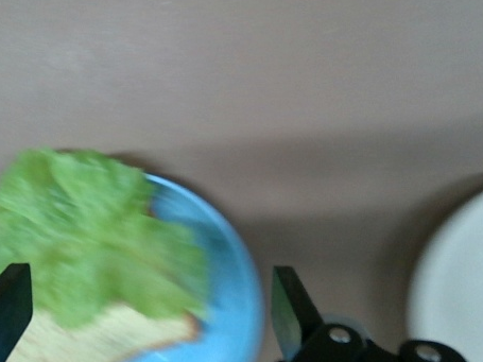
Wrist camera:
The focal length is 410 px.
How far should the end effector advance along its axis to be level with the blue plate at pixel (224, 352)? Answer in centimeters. The approach depth from the fingertips to the blue plate is about 11.9 centimeters.
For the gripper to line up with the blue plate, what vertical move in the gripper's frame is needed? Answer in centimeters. In the tool frame, the blue plate's up/down displacement from the approach line is 11.9 centimeters down.
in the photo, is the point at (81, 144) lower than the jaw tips No.
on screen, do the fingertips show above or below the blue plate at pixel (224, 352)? The fingertips appear above the blue plate at pixel (224, 352) in the image.
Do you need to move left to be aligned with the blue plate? No.
